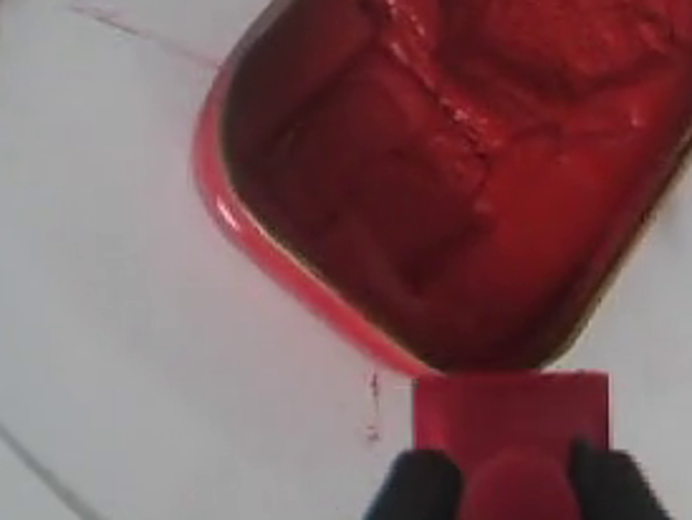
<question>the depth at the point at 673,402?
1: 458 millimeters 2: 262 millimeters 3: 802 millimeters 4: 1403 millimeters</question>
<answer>2</answer>
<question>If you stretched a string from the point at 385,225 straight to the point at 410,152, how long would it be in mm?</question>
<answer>16 millimeters.</answer>
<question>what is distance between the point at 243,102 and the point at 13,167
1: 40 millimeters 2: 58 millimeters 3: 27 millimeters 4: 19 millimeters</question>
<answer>1</answer>
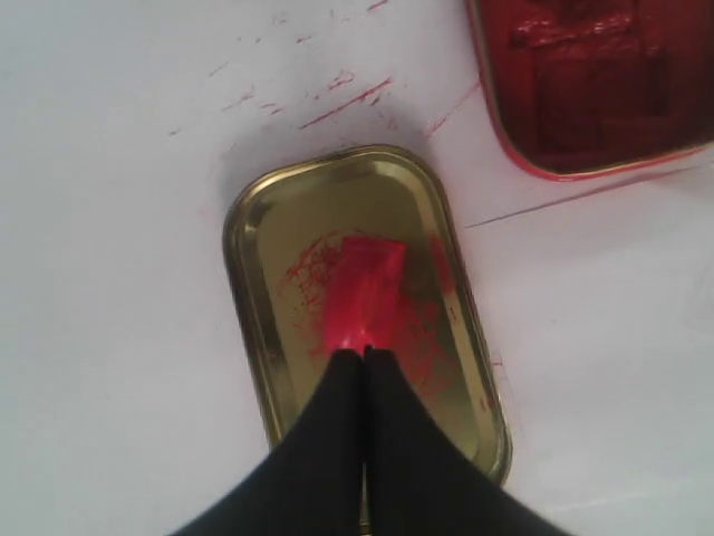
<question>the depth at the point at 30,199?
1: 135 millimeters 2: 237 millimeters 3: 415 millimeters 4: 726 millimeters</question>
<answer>2</answer>
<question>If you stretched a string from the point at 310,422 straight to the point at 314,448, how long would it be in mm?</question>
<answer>7 millimeters.</answer>
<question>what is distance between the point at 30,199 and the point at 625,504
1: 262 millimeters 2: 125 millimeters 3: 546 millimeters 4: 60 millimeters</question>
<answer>1</answer>
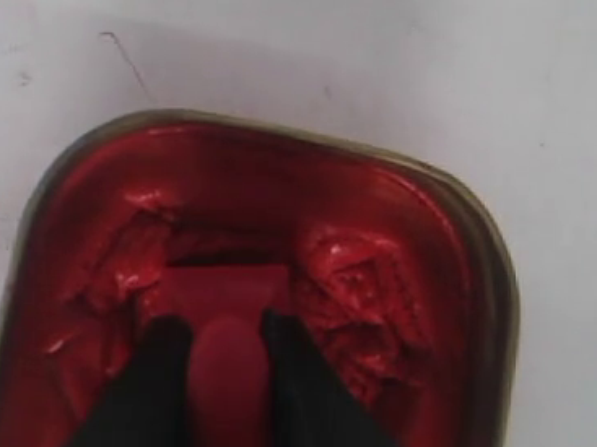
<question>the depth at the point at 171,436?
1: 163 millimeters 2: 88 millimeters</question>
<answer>2</answer>
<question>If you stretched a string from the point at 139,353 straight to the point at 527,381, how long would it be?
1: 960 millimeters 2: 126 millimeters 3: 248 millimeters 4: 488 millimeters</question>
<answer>2</answer>
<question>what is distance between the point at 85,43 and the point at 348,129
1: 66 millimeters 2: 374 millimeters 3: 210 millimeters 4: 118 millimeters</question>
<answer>1</answer>
